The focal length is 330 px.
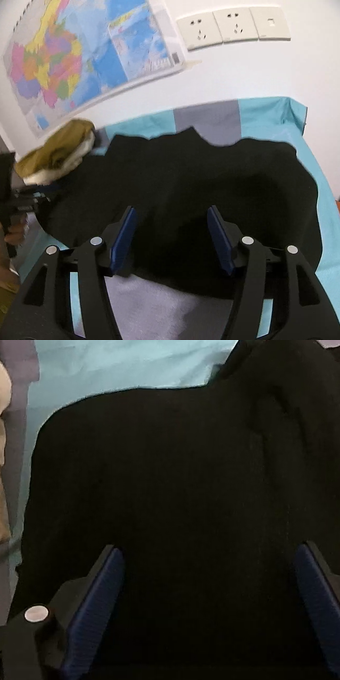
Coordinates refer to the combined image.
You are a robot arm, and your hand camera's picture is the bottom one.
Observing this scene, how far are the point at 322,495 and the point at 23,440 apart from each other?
0.205 metres

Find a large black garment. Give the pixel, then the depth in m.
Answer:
(287, 462), 0.153 m

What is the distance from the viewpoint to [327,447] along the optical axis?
151 millimetres

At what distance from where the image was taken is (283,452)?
0.157 meters

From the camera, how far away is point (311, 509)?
137mm

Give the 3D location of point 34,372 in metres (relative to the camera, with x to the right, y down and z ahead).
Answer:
(-0.144, -0.136, 0.294)

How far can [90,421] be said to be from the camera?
6.90 inches

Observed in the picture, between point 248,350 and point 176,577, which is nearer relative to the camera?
point 176,577

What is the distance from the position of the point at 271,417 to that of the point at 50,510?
0.128 m

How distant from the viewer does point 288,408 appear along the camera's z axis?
17.1 cm

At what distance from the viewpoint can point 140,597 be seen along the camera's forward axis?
0.409 ft

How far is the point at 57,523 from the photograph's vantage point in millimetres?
142

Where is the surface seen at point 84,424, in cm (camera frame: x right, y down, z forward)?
(-4.9, -4.7, 17.5)

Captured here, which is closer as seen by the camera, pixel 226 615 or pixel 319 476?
pixel 226 615

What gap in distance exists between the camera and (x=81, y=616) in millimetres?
82

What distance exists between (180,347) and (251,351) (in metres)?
0.129

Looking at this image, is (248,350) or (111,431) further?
(248,350)

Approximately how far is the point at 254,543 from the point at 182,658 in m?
0.054
